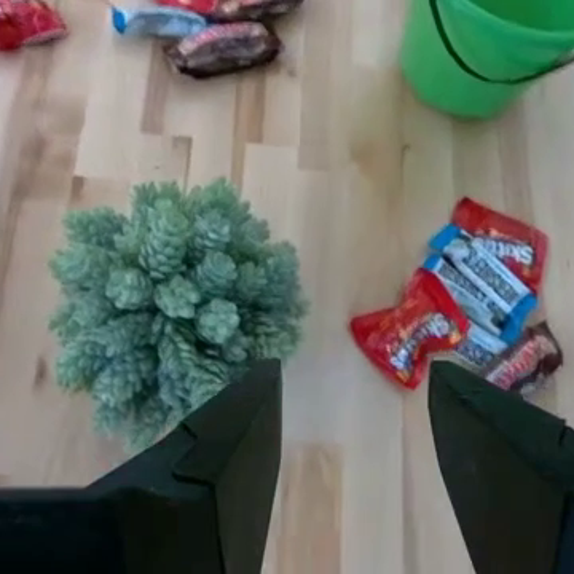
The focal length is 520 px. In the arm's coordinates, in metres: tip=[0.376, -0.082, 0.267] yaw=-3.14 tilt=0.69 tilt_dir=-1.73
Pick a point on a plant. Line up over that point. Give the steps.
Plant: at (176, 303)
Where the gripper would land: (276, 444)
Gap right in the picture ≈ -0.058 m
Gap up in the picture ≈ 0.058 m
Picture right, in the arm's axes = (cos(yaw), sin(yaw)) = (cos(-3.14), sin(-3.14)) = (-1.000, -0.002)
Picture up, in the arm's axes = (-sin(yaw), cos(yaw)) = (0.002, -1.000)
Move = gap right × picture right + gap up × picture up = -0.058 × (-1.000, -0.002) + 0.058 × (0.002, -1.000) = (0.058, -0.058) m
Goal = tip + move = (0.376, -0.082) + (0.058, -0.058) = (0.434, -0.140) m
Length of the move = √(0.058² + (-0.058)²) = 0.082 m
Lined up before the move (within 0.02 m)? 0.082 ≥ 0.02, so no
